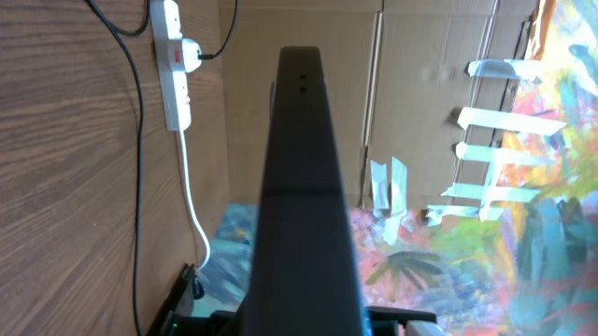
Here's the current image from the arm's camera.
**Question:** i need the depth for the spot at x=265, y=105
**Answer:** ~0.917 meters.

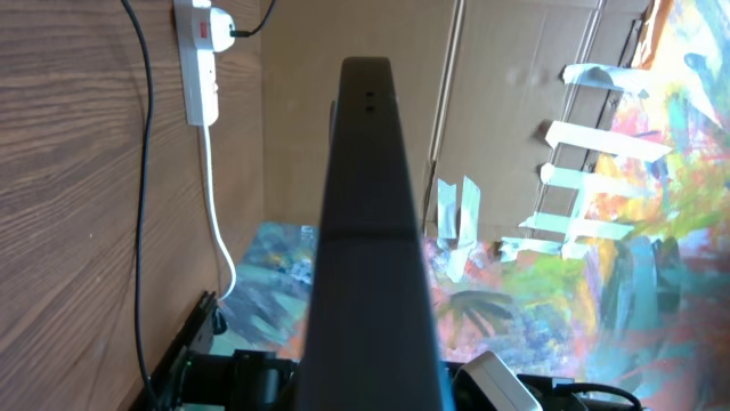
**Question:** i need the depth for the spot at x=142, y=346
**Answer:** ~0.442 meters.

